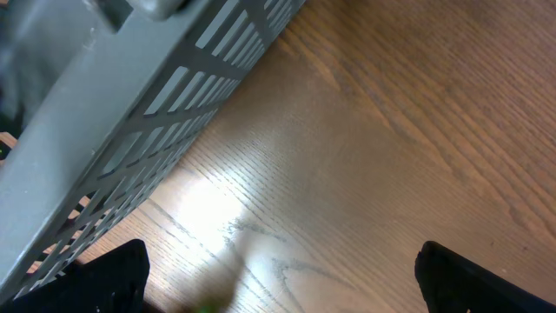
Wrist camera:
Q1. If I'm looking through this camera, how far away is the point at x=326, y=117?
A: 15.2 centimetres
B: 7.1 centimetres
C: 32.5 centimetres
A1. C

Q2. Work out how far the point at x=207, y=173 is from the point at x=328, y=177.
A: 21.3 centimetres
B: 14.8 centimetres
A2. B

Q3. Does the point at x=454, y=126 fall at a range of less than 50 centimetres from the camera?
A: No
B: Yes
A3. B

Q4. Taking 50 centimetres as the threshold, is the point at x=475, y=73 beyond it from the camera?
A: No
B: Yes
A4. A

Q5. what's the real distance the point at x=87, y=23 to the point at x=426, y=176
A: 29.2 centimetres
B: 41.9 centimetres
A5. B

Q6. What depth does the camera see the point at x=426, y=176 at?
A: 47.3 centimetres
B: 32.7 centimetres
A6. B

